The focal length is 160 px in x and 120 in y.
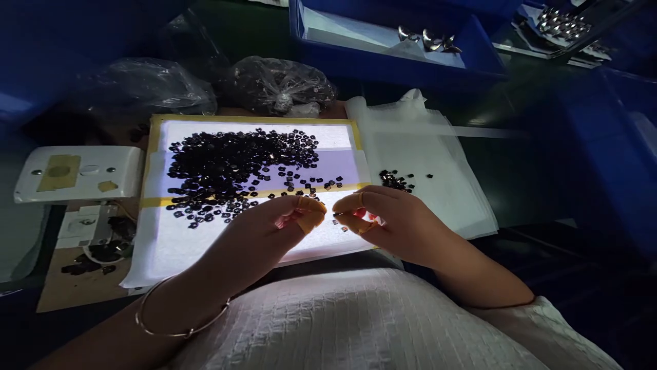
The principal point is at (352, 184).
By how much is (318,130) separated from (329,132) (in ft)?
0.061

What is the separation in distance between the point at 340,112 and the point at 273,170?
0.216m

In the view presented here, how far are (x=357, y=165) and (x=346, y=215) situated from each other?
0.139 meters

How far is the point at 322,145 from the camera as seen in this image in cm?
27.2

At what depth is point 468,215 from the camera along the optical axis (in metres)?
0.343

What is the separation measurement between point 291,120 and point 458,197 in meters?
0.396

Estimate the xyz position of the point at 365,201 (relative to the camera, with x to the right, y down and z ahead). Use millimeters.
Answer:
(12, 20, 144)

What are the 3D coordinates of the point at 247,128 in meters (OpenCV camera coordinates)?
(-0.164, -0.117, 0.251)

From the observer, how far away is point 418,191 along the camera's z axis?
1.086 feet

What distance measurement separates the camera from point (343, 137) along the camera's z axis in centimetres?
28.6

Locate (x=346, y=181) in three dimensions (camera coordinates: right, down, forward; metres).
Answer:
(-0.010, -0.007, 0.260)

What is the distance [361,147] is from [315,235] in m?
0.207

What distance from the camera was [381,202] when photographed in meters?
0.139

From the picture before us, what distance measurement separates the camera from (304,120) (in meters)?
0.288

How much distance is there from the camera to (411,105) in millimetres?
393

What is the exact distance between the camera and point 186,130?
0.767 feet

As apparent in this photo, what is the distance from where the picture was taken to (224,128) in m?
0.244
